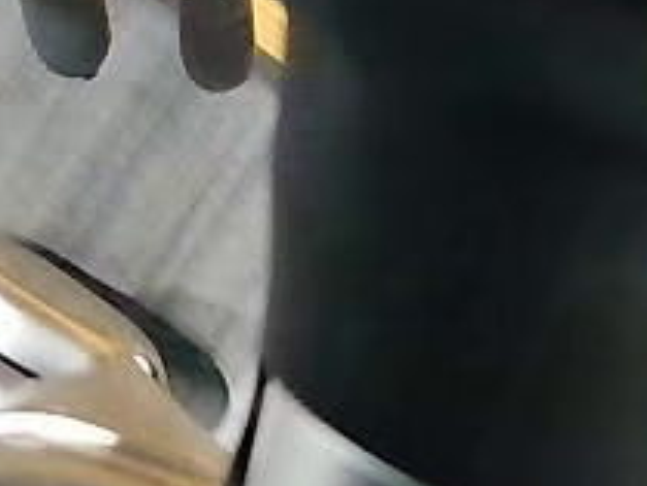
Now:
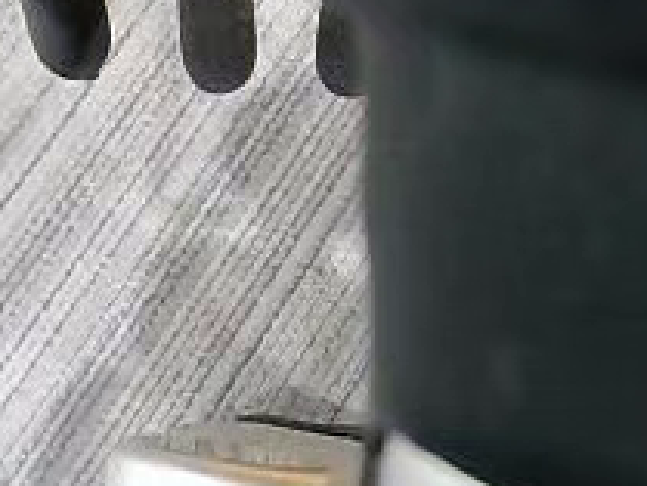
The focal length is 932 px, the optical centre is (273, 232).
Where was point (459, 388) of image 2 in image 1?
on the gripper
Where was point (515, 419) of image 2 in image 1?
on the gripper
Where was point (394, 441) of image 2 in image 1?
on the gripper
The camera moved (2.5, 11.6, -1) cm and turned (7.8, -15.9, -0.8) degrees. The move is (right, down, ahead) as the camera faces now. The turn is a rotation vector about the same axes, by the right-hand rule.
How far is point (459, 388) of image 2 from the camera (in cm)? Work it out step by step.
Match in image 1: it moves with the camera, so can't triangulate
Depth ~ 6.4 cm
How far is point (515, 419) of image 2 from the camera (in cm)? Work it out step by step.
Match in image 1: it moves with the camera, so can't triangulate
Depth ~ 6.2 cm
